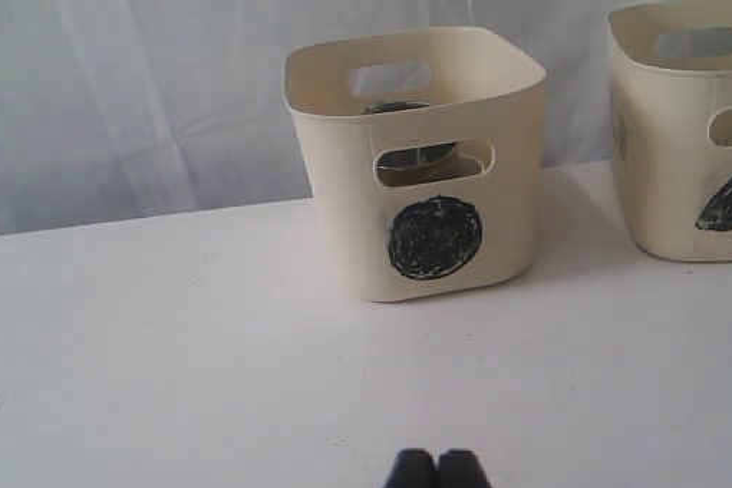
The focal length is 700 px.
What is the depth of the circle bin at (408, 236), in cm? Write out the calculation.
True size ≈ 15.8 cm
Edge pixels: (310, 179), (540, 146)
Apparent size = √((540 − 310)² + (179 − 146)²) = 232 px
Distance from the camera = focal length × true size / apparent size = 700 × 15.8 / 232 = 47.7 cm
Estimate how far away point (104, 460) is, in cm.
40.7
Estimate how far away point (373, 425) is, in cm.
41.0
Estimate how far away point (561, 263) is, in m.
0.556
